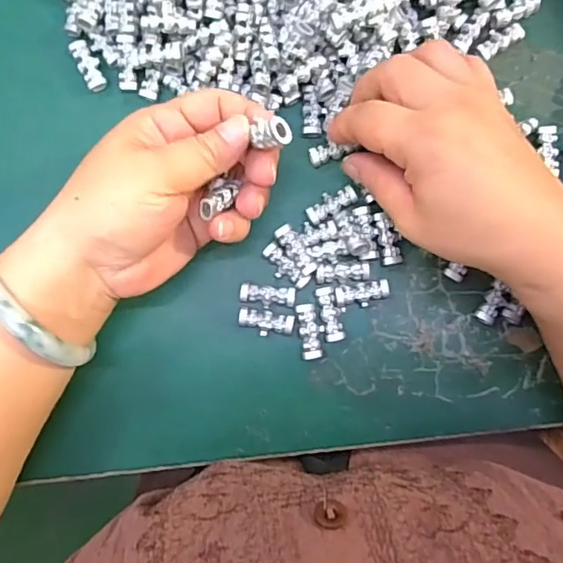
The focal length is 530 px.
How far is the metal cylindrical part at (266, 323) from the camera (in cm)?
29.0
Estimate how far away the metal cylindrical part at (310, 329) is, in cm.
29.0
